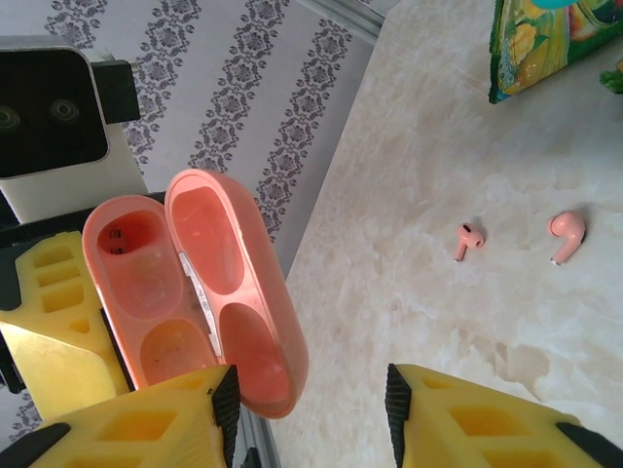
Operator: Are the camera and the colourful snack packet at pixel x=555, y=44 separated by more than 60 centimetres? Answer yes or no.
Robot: No.
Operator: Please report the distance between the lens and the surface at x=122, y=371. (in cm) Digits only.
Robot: 9.5
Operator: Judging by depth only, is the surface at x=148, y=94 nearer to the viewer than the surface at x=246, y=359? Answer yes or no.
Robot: No.
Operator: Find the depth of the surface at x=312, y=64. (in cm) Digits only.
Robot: 72.7
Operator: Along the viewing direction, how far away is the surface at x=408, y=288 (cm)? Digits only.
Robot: 36.4
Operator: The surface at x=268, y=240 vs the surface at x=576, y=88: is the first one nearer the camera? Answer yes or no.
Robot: Yes.
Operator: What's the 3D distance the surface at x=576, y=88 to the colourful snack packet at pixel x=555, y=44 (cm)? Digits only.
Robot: 3.5
